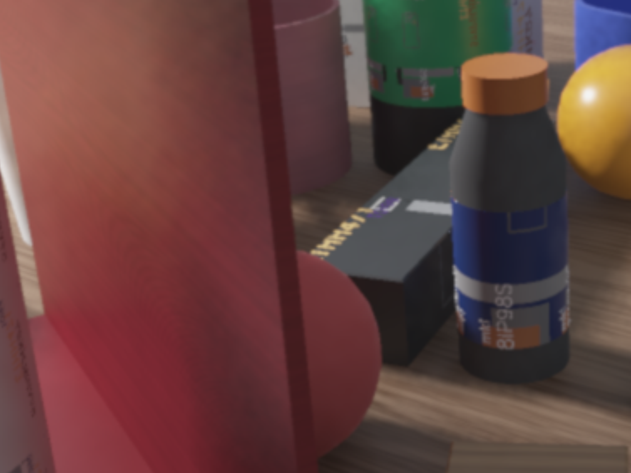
distance from camera to the spot at (196, 66), in mm? Digits only.
Answer:
323
Work out which of the spot at (9, 178) and the bottle located at (509, 224) is closer to the camera.
Answer:
bottle located at (509, 224)
What's the depth to the spot at (216, 193), in mm? Digits only.
Answer:
332
Is the spot at (558, 411) at less than 720 millimetres from the camera?
Answer:
yes
The spot at (213, 146) — depth, in mm? Digits only.
Answer:
326
Camera distance of the spot at (270, 94), in mm? Digits only.
Answer:
292
What's the z-distance of the spot at (138, 114) from the camera, in mm? Digits only.
Answer:
380
